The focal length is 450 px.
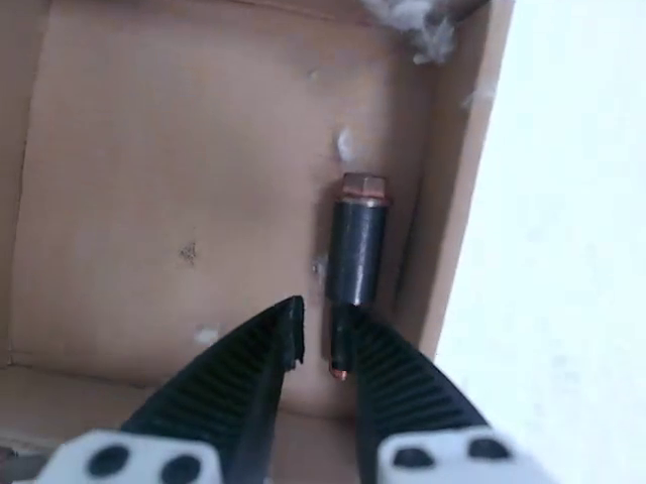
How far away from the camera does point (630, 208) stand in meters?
0.168

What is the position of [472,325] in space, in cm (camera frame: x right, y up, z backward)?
(5.4, -3.2, -17.7)

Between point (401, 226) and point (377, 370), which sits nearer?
point (377, 370)

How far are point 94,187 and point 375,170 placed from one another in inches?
4.14

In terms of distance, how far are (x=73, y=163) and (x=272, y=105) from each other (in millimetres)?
77

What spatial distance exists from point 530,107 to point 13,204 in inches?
7.55

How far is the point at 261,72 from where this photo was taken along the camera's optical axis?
0.163 m

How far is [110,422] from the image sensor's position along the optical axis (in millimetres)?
156

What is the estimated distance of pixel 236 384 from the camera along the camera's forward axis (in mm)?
94

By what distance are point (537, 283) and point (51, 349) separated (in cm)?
19.0

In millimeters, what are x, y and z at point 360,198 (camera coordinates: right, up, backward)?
(9, 15, -153)

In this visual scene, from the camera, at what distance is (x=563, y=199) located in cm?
16.9

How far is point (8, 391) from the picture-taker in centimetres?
16.2

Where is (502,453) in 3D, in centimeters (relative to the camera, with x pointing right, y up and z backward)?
(2.8, -3.5, -7.6)

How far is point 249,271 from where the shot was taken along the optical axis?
0.174 m

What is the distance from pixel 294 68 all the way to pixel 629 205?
0.434ft

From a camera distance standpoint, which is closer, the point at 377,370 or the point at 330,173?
the point at 377,370

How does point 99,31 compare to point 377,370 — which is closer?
point 377,370

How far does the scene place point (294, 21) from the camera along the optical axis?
0.159 m

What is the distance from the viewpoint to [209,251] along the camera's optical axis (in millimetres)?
173

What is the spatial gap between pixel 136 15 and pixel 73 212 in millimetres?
75
